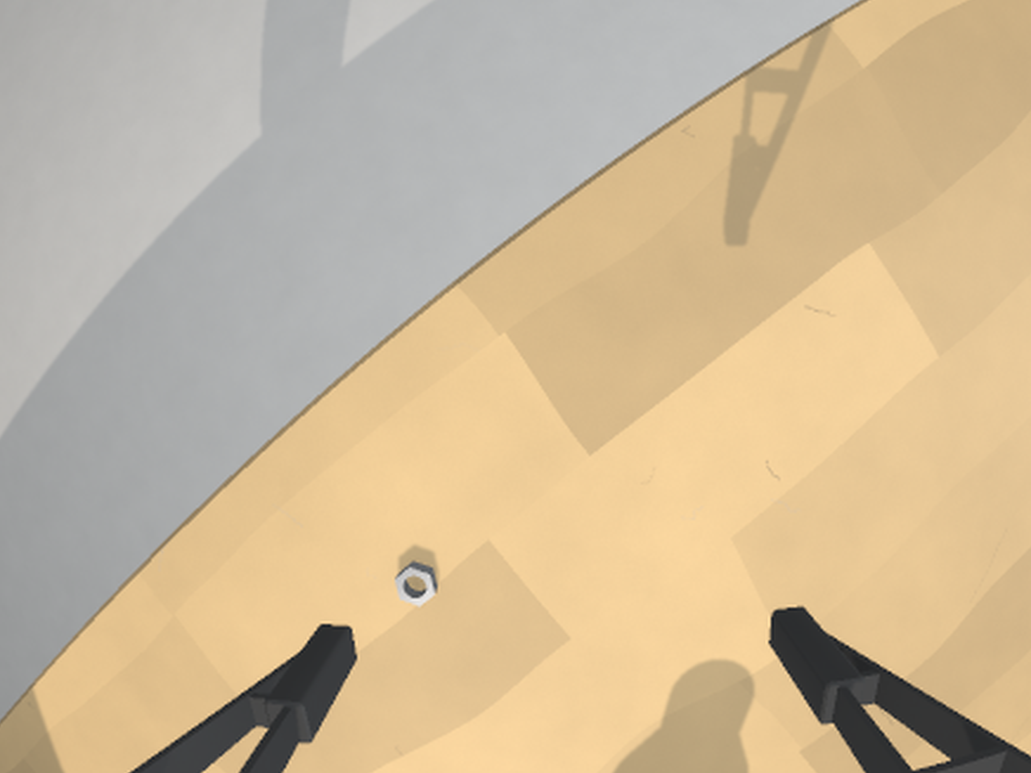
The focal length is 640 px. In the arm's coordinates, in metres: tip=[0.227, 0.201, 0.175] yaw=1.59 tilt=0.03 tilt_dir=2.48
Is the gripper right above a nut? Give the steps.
Nut: pixel (407, 589)
Spot straight below the gripper: (553, 511)
Gap right in the picture ≈ -0.052 m
Gap up in the picture ≈ -0.026 m
Picture right, in the arm's axes = (cos(yaw), sin(yaw)) = (cos(1.59), sin(1.59)) = (-0.019, 1.000)
Picture up, in the arm's axes = (-sin(yaw), cos(yaw)) = (-1.000, -0.019)
Move = gap right × picture right + gap up × picture up = -0.052 × (-0.019, 1.000) + (-0.026) × (-1.000, -0.019) = (0.027, -0.052) m
Goal = tip + move = (0.227, 0.201) + (0.027, -0.052) = (0.254, 0.149) m
Distance to move = √(0.027² + (-0.052)²) = 0.059 m
Lined up (within 0.02 m)? 0.059 ≥ 0.02, so no
